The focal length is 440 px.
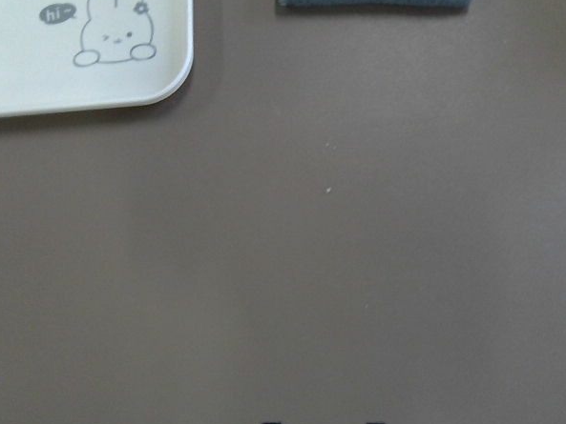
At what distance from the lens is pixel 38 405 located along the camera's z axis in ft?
0.900

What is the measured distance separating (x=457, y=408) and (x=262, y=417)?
0.108 metres

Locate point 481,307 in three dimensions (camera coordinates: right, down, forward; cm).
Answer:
(11.1, 5.3, 24.6)

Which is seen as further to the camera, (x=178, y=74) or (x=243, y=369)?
(x=178, y=74)

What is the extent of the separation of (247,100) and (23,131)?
16.0cm

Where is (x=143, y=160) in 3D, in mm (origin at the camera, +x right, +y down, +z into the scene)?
(-91, -34, 290)

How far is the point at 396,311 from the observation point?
0.252 meters

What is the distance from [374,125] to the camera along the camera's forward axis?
0.271 metres

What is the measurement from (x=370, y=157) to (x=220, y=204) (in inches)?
3.85

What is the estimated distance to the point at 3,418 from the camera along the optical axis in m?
0.276

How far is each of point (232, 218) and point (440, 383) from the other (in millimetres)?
152

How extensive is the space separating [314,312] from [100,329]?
134 millimetres

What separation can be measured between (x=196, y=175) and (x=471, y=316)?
0.603 ft

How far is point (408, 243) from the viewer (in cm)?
25.7

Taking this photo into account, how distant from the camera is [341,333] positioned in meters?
0.255

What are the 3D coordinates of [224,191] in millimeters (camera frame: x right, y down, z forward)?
(-37, -13, 278)

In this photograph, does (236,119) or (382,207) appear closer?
(382,207)

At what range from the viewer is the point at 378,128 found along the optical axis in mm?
270

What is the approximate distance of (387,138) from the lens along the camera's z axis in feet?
0.881

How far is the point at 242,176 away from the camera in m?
0.278
